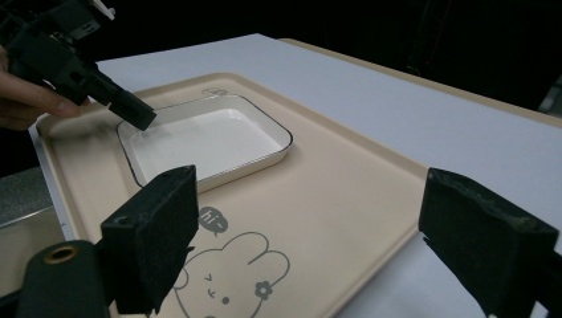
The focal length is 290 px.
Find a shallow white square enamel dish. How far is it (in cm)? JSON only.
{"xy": [214, 133], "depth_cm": 33.4}
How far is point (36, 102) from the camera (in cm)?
25.4
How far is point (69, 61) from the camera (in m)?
0.257
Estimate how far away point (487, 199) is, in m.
0.075
